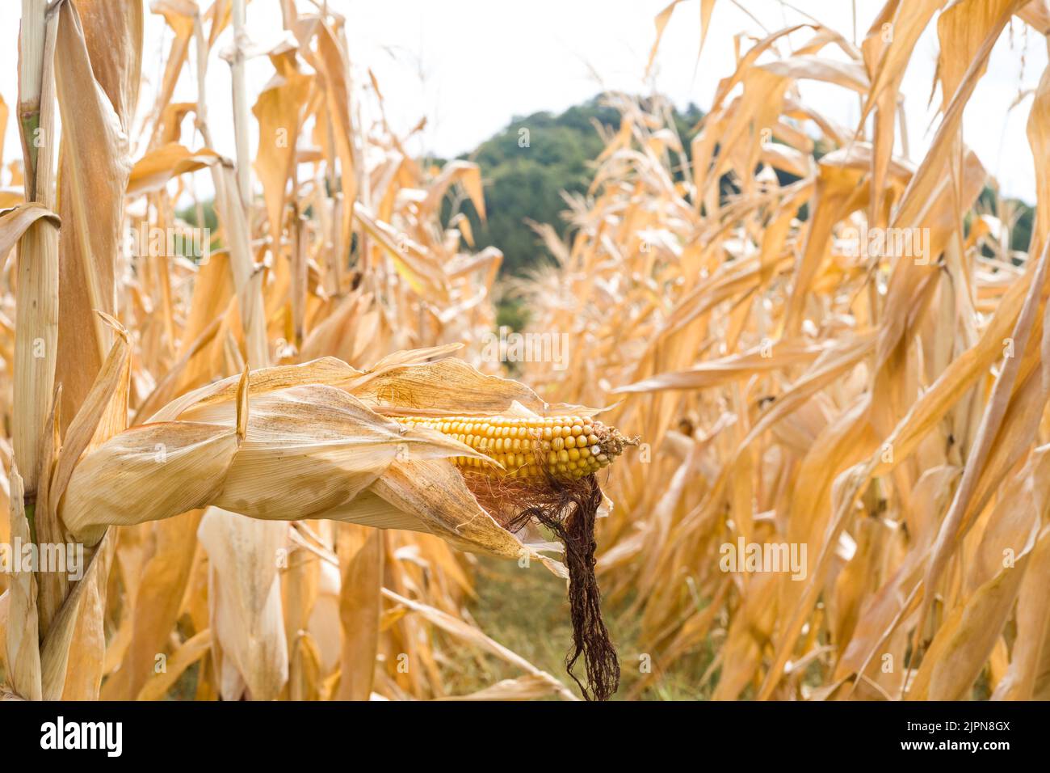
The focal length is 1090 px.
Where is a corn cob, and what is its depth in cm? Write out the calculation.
Location: (531, 443)
Opposite edges: (397, 420), (619, 451)
Size in pixels = √((619 − 397)² + (451 − 420)²) = 224 px
Actual size ≈ 12.0 cm
Depth = focal length × actual size / size in pixels = 1090 × 12.0 / 224 = 58.4 cm
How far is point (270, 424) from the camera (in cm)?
58.7
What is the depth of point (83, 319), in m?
0.659
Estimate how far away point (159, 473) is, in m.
0.578
